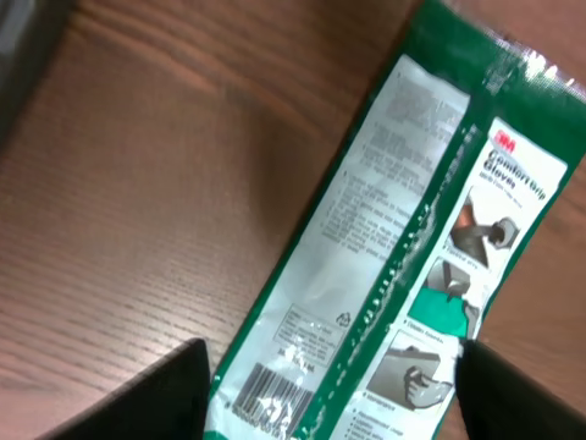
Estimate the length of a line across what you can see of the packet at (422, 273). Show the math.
Physical size ~ 12.4 cm
Opposite edges: (309, 211), (487, 309)
Size in pixels = sqrt((487 - 309)**2 + (309 - 211)**2) = 203 px
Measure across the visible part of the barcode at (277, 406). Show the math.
Physical size ~ 3.5 cm
Opposite edges: (243, 387), (299, 418)
Size in pixels = sqrt((299 - 243)**2 + (418 - 387)**2) = 64 px
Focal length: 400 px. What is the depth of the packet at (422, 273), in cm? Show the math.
Depth = focal length * physical size / size in pixels = 400 * 12.4 / 203 = 24.4 cm
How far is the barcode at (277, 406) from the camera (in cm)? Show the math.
Depth = focal length * physical size / size in pixels = 400 * 3.5 / 64 = 21.9 cm
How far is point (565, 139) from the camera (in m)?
0.25
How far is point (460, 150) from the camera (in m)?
0.23
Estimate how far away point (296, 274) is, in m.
0.22
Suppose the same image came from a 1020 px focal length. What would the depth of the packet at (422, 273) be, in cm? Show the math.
Depth = focal length * physical size / size in pixels = 1020 * 12.4 / 203 = 62.3 cm
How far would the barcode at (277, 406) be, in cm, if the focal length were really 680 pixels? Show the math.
Depth = focal length * physical size / size in pixels = 680 * 3.5 / 64 = 37.2 cm
